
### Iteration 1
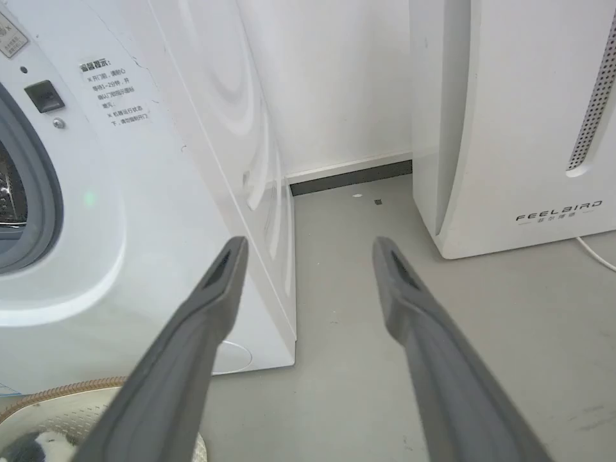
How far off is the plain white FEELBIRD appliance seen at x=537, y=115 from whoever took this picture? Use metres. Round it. 0.41 meters.

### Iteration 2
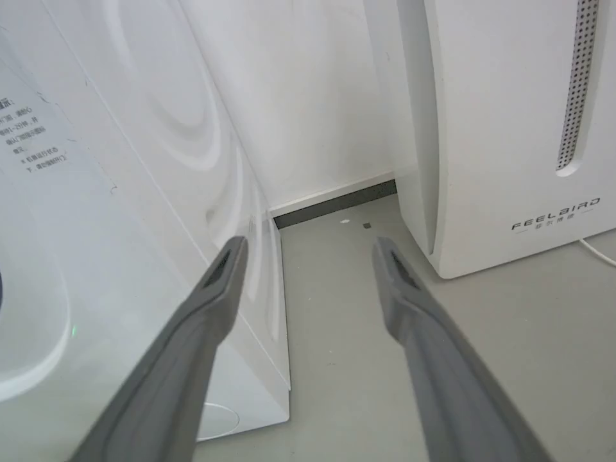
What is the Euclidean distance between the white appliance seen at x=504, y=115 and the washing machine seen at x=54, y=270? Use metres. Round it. 0.51 meters.
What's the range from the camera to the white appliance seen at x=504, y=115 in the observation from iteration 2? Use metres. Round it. 0.38 meters.
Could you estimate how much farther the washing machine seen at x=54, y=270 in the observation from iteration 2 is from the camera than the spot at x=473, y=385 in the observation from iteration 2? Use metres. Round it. 0.21 meters.

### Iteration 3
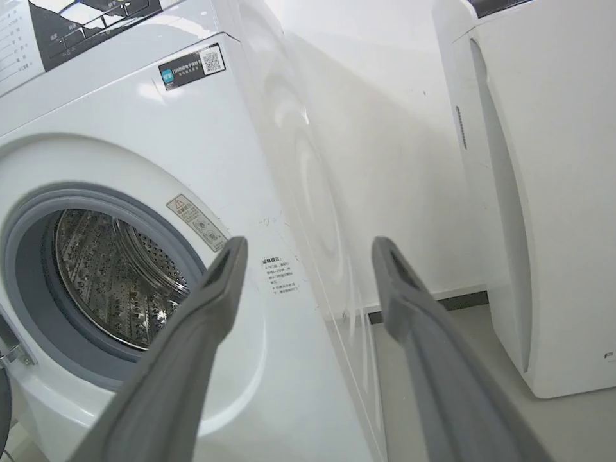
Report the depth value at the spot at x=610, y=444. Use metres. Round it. 0.49 meters.
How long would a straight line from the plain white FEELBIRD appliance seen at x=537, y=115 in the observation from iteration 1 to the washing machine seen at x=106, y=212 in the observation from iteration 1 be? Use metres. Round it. 0.53 meters.
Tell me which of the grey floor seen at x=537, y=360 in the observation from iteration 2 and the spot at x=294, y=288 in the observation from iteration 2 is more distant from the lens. The spot at x=294, y=288 in the observation from iteration 2.
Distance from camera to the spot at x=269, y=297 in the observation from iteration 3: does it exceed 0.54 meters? No.
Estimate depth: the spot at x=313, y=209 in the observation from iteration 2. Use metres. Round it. 0.85 meters.
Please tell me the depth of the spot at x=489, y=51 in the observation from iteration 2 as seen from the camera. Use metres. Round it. 0.33 meters.
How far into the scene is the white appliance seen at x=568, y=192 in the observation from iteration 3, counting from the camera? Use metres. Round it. 0.44 meters.
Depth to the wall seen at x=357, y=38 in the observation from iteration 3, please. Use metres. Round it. 0.73 meters.
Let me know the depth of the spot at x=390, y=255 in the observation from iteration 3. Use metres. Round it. 0.10 meters.
